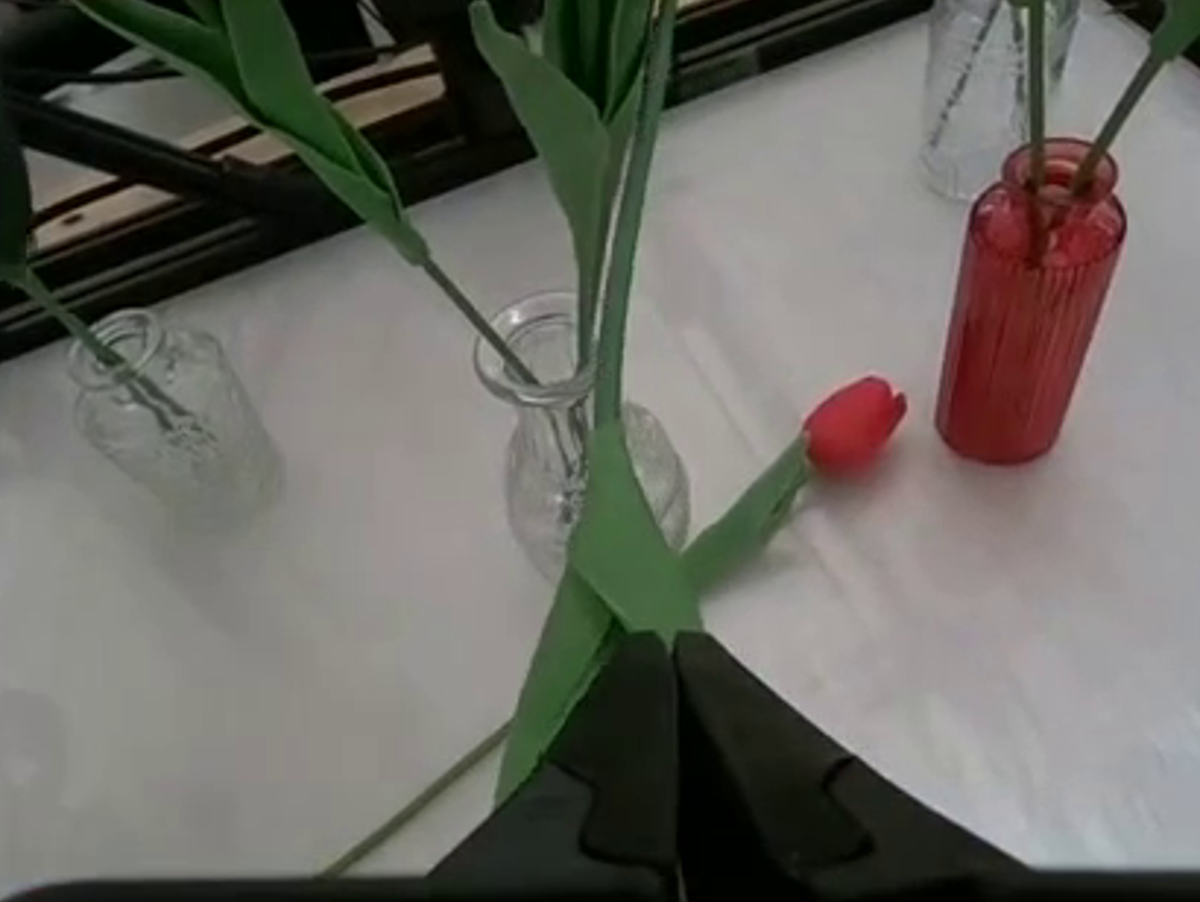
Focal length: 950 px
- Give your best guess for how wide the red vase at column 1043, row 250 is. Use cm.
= 4.9
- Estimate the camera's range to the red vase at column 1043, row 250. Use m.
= 0.320
